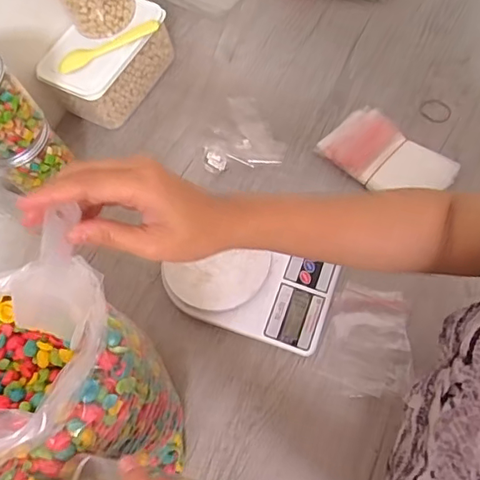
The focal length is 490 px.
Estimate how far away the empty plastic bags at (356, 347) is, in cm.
57.2
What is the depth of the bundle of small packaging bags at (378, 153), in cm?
65.3
